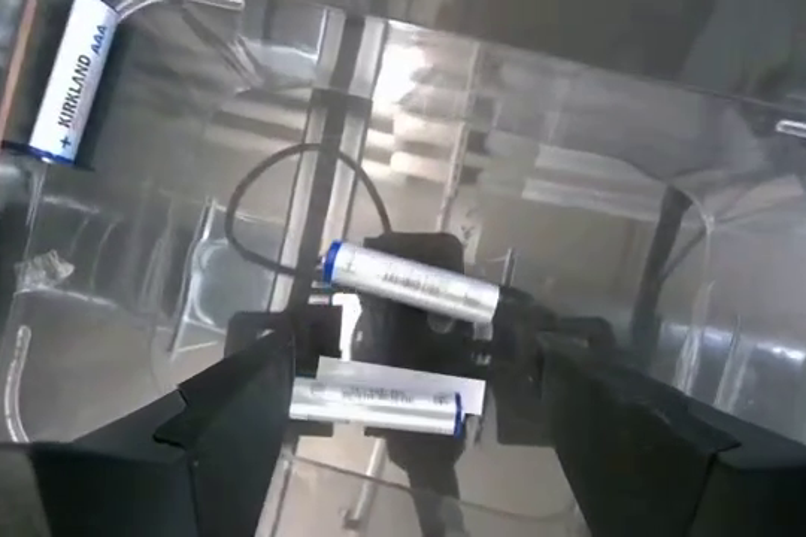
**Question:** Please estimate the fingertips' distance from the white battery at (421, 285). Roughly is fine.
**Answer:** 2 cm.

